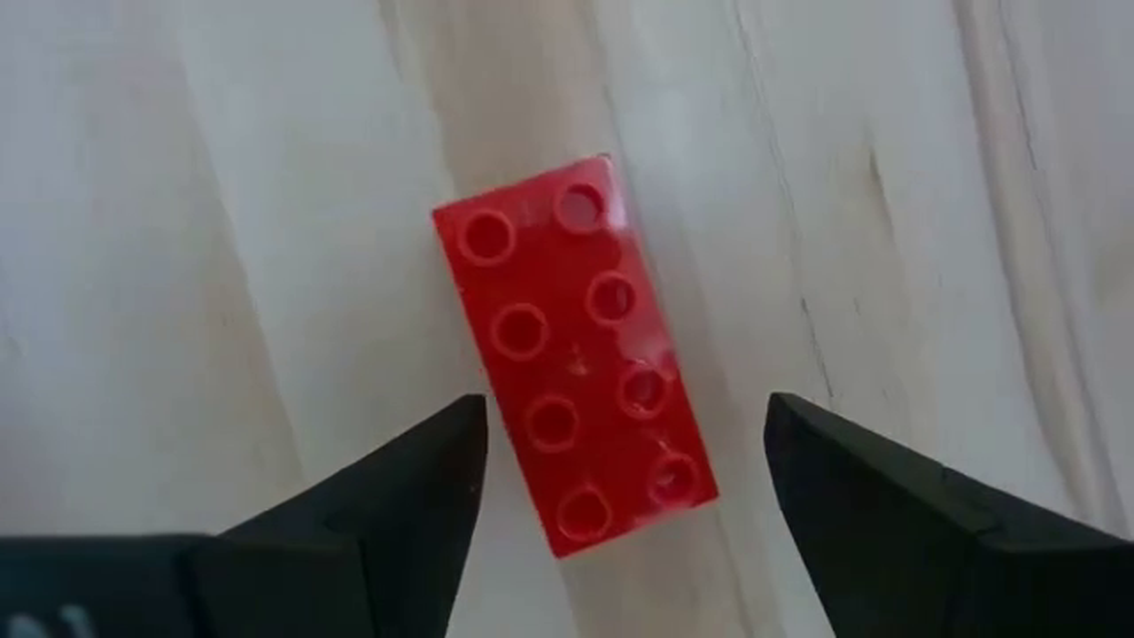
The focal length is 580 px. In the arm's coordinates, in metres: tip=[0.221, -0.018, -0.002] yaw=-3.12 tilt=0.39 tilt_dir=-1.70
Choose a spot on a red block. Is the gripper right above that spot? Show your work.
Red block: pixel (576, 357)
Spot straight below the gripper: (630, 418)
Gap right in the picture ≈ -0.012 m
Gap up in the picture ≈ 0.012 m
Picture right, in the arm's axes = (cos(yaw), sin(yaw)) = (cos(-3.12), sin(-3.12)) = (-1.000, -0.022)
Picture up, in the arm's axes = (-sin(yaw), cos(yaw)) = (0.022, -1.000)
Move = gap right × picture right + gap up × picture up = -0.012 × (-1.000, -0.022) + 0.012 × (0.022, -1.000) = (0.012, -0.012) m
Target = tip + move = (0.221, -0.018) + (0.012, -0.012) = (0.233, -0.030) m
Distance to move = √(0.012² + (-0.012)²) = 0.017 m
Lined up (within 0.02 m)? 0.017 < 0.02, so yes
